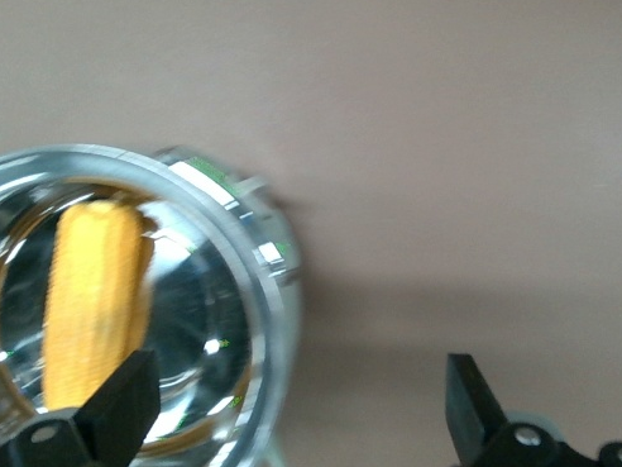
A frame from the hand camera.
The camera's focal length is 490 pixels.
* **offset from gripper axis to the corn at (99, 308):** left: 0.139 metres and down: 0.033 metres
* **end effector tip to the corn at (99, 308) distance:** 0.200 metres
